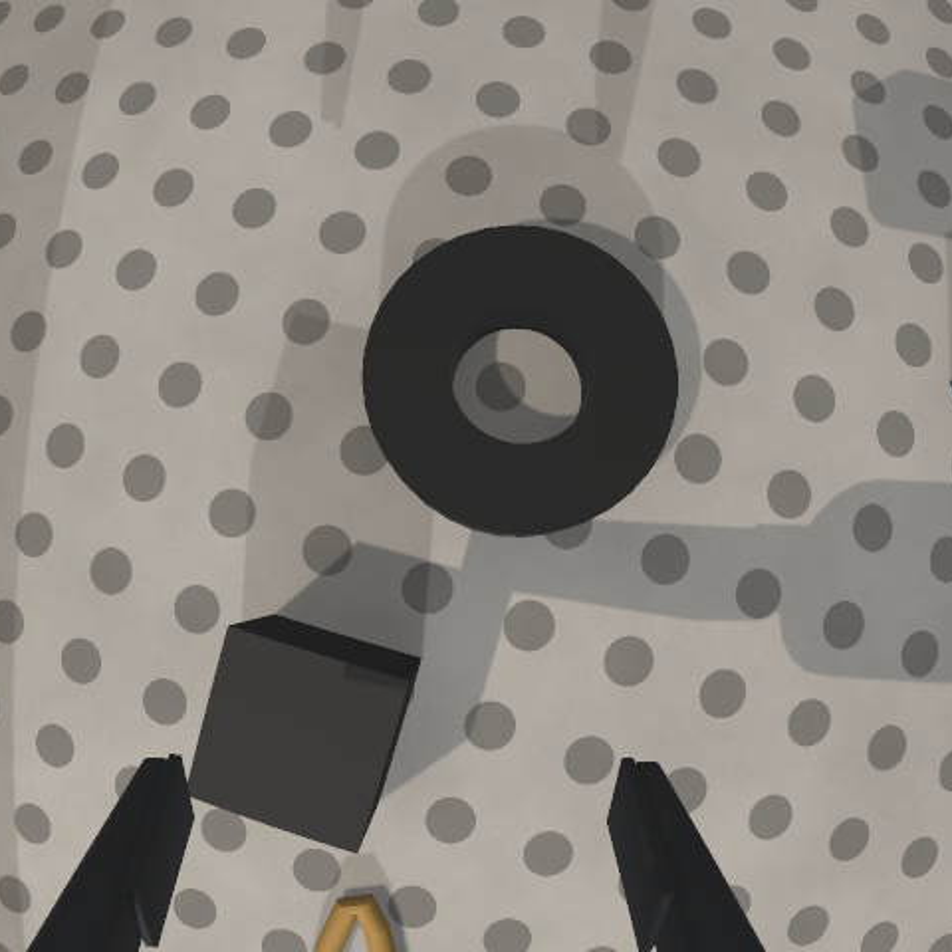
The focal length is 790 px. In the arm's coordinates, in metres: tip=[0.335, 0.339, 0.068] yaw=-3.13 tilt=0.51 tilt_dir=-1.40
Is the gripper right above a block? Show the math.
Block: at (302, 728)
Going straight down, the gripper lands at: (429, 705)
Gap right in the picture ≈ -0.024 m
Gap up in the picture ≈ 0.001 m
Picture right, in the arm's axes = (cos(yaw), sin(yaw)) = (cos(-3.13), sin(-3.13)) = (-1.000, -0.012)
Picture up, in the arm's axes = (-sin(yaw), cos(yaw)) = (0.012, -1.000)
Move = gap right × picture right + gap up × picture up = -0.024 × (-1.000, -0.012) + 0.001 × (0.012, -1.000) = (0.024, -0.001) m
New position = tip + move = (0.335, 0.339) + (0.024, -0.001) = (0.359, 0.338) m
Distance to move = √(0.024² + (-0.001)²) = 0.024 m
Lined up (within 0.02 m)? 0.024 ≥ 0.02, so no
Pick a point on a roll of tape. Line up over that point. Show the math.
Roll of tape: at (548, 304)
Going straight down, the gripper lands at: (429, 705)
Gap right in the picture ≈ 0.028 m
Gap up in the picture ≈ 0.093 m
Picture right, in the arm's axes = (cos(yaw), sin(yaw)) = (cos(-3.13), sin(-3.13)) = (-1.000, -0.012)
Picture up, in the arm's axes = (-sin(yaw), cos(yaw)) = (0.012, -1.000)
Move = gap right × picture right + gap up × picture up = 0.028 × (-1.000, -0.012) + 0.093 × (0.012, -1.000) = (-0.027, -0.093) m
New position = tip + move = (0.335, 0.339) + (-0.027, -0.093) = (0.308, 0.246) m
Distance to move = √((-0.027)² + (-0.093)²) = 0.097 m
Lined up before moving (within 0.02 m)? 0.097 ≥ 0.02, so no
